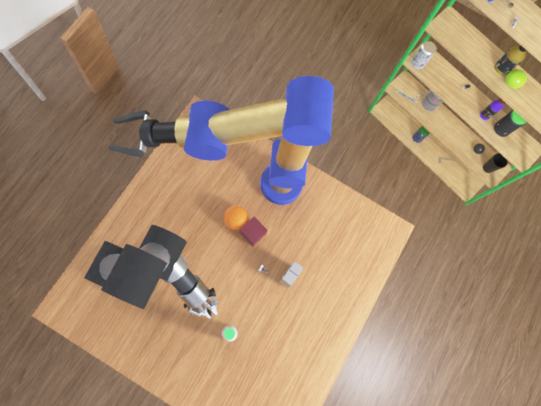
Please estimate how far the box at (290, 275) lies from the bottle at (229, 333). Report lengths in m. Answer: Approximately 0.24 m
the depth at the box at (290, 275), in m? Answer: Approximately 1.27 m
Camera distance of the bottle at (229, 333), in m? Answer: Approximately 1.16 m
